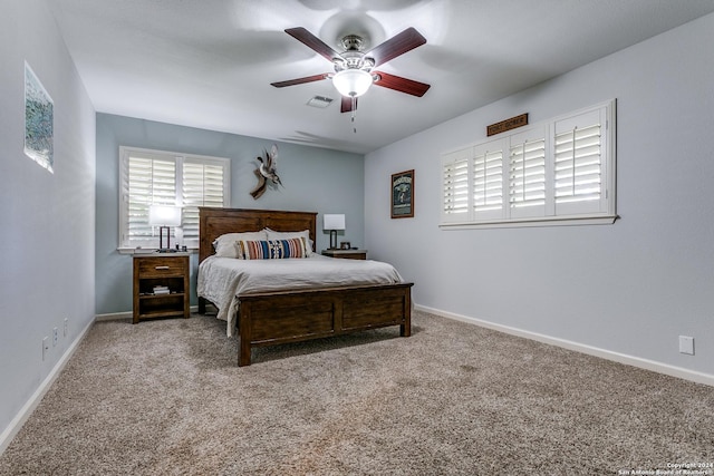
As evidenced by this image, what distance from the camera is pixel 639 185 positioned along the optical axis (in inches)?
110

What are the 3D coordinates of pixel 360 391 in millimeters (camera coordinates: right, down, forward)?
(25, 991, 2318)

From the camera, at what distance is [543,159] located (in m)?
3.47

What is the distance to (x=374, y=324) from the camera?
137 inches

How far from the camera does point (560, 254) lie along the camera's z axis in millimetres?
3348

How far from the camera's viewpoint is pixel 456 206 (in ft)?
14.7

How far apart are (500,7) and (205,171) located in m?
4.07

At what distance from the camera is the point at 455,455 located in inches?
64.2

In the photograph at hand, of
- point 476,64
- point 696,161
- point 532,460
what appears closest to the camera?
point 532,460

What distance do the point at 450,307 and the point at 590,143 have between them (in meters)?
2.39

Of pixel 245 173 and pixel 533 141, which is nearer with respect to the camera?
pixel 533 141

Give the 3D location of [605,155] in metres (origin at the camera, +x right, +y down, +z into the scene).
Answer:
(2.05, -0.68, 2.98)

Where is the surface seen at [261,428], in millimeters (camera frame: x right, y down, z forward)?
(-492, 983, 1857)

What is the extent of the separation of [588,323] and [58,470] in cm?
364

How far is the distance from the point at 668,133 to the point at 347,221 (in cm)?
439

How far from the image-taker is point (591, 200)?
3.08m

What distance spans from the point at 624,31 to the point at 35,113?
394 centimetres

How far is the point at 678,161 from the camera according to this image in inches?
102

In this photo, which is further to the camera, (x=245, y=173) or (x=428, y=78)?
(x=245, y=173)

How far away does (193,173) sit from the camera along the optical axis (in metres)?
4.91

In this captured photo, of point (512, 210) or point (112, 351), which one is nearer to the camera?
point (112, 351)

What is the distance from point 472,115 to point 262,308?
324cm

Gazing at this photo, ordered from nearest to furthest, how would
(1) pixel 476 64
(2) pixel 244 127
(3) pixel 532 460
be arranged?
(3) pixel 532 460 → (1) pixel 476 64 → (2) pixel 244 127
